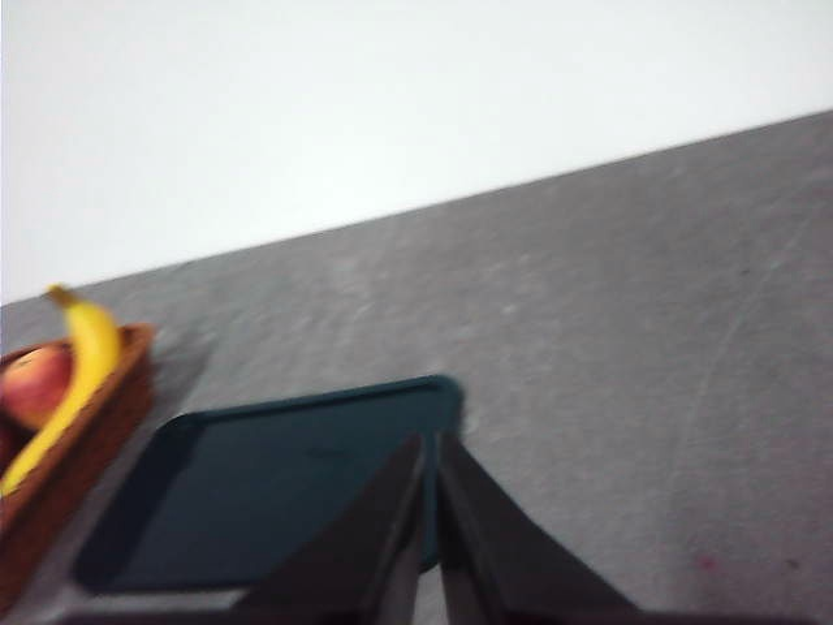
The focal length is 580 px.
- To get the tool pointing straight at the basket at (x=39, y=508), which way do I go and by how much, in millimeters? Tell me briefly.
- 278 mm left and 213 mm down.
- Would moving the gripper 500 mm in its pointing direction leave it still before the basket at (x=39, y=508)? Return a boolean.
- false
